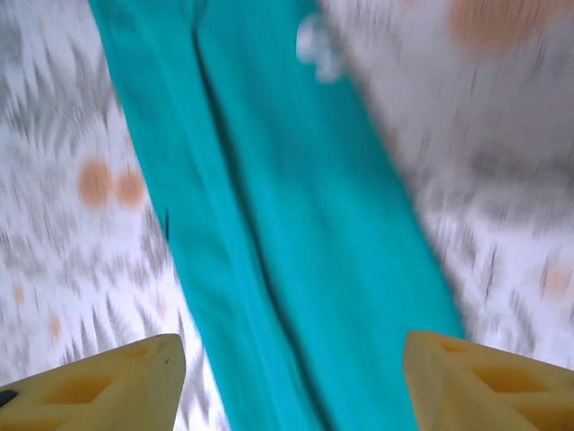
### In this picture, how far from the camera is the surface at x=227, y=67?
0.21 m

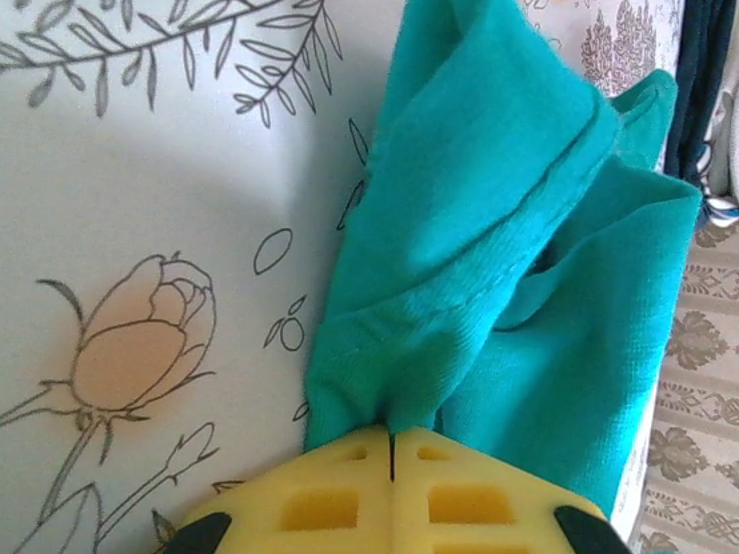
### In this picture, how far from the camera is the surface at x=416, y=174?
0.06 m

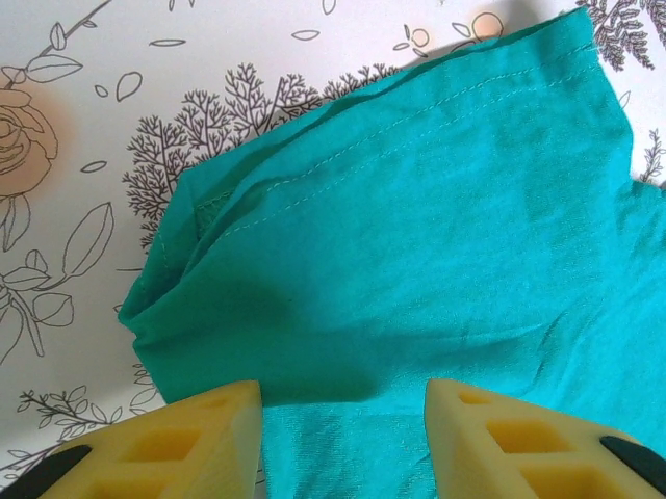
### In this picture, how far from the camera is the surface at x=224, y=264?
0.11 m

